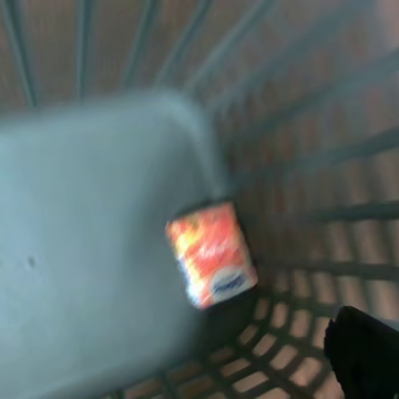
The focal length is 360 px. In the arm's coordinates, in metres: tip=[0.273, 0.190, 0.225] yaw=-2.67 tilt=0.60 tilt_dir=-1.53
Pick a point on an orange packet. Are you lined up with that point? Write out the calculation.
Orange packet: pixel (212, 254)
Where the gripper would land, going straight down: (83, 261)
Gap right in the picture ≈ 0.100 m
Gap up in the picture ≈ 0.007 m
Picture right, in the arm's axes = (cos(yaw), sin(yaw)) = (cos(-2.67), sin(-2.67)) = (-0.891, -0.454)
Picture up, in the arm's axes = (-sin(yaw), cos(yaw)) = (0.454, -0.891)
Move = gap right × picture right + gap up × picture up = 0.100 × (-0.891, -0.454) + 0.007 × (0.454, -0.891) = (-0.086, -0.052) m
Goal = tip + move = (0.273, 0.190) + (-0.086, -0.052) = (0.187, 0.138) m
Length of the move = √((-0.086)² + (-0.052)²) = 0.100 m
Lined up (within 0.02 m)? 0.100 ≥ 0.02, so no
